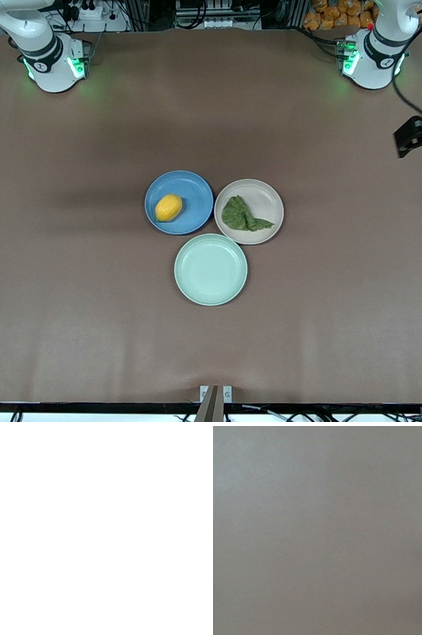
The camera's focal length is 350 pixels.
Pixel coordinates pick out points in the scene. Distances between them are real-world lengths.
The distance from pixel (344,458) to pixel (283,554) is 18.6 cm.
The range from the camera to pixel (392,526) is 57.1 cm.
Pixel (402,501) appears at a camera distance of 56.6 cm.
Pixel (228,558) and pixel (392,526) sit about 27.9 cm from each other.
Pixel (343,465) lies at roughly 57.2 cm from the camera.
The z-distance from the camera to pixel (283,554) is 59.4 cm.
